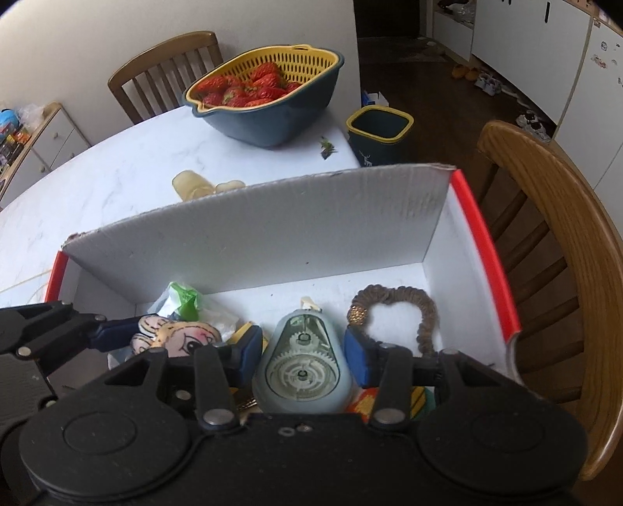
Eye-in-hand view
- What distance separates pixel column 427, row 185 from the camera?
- 5.9 inches
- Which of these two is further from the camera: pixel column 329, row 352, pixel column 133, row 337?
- Pixel column 133, row 337
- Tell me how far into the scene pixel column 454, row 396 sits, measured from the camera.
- 2.4 inches
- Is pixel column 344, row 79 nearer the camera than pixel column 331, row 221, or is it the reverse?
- Pixel column 331, row 221
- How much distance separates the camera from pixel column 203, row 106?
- 10.9 inches
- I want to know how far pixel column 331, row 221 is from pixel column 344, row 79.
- 47.7 inches
